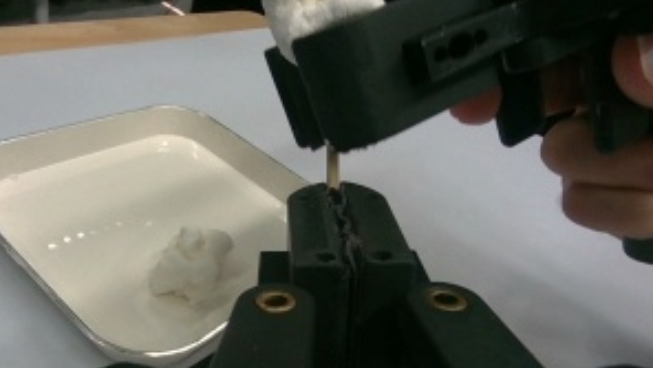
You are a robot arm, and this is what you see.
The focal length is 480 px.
Say which is nearer to the lens: the tray near (18, 153) or pixel (543, 36).
=> pixel (543, 36)
How far is the tray near (18, 153) from pixel (100, 65)? Use cm. Leave out the unit.
=> 15.2
How much is the distance from pixel (60, 170) to pixel (422, 254)? Use cm. Leave out the unit.
=> 21.0
For this image, determine the depth of pixel (422, 254). Use cm. Leave out the unit.
=> 28.9
What's the camera depth reading for pixel (345, 190)? Use cm. Leave out the unit.
=> 10.2
which one is more distant pixel (60, 170) or pixel (248, 104)
=> pixel (248, 104)
